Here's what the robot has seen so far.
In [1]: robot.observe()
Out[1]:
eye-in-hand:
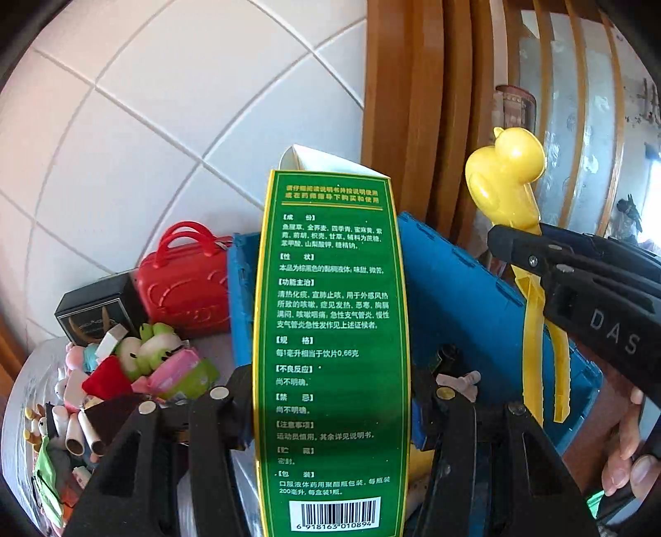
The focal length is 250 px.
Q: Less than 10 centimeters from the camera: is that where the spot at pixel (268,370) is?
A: yep
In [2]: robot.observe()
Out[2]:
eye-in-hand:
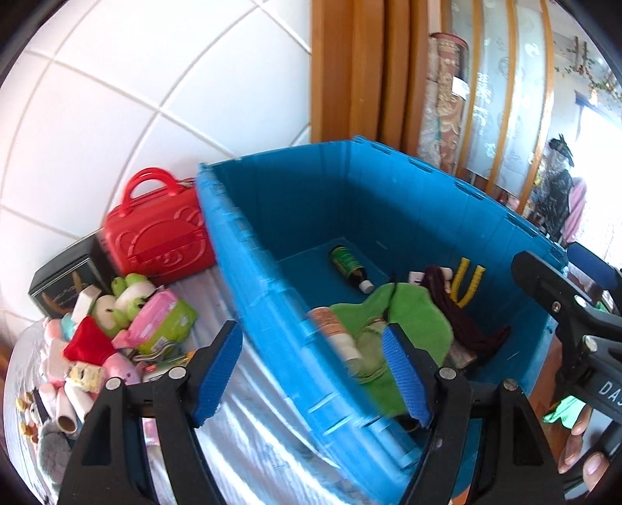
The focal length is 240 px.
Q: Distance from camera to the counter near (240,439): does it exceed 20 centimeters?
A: yep
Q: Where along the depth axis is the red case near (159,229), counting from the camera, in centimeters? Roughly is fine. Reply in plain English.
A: That's 46 centimeters.
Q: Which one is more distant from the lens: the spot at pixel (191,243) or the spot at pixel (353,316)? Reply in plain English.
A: The spot at pixel (191,243).
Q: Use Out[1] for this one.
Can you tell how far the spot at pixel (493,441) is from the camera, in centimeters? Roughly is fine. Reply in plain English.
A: It's roughly 6 centimeters from the lens.
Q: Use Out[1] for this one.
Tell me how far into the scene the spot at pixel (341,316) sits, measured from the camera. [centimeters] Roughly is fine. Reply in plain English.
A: 9 centimeters from the camera.
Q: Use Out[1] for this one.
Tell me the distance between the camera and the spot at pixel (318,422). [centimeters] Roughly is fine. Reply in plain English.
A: Roughly 8 centimeters.
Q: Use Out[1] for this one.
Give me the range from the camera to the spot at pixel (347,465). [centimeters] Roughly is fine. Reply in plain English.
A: 7 centimeters, roughly.
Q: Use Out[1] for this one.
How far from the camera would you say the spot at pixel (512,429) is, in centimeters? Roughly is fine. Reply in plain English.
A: 5 centimeters or so.
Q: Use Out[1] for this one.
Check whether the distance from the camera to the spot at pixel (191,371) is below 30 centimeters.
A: nope
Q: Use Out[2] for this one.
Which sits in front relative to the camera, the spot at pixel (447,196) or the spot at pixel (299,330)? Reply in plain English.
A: The spot at pixel (299,330) is closest.
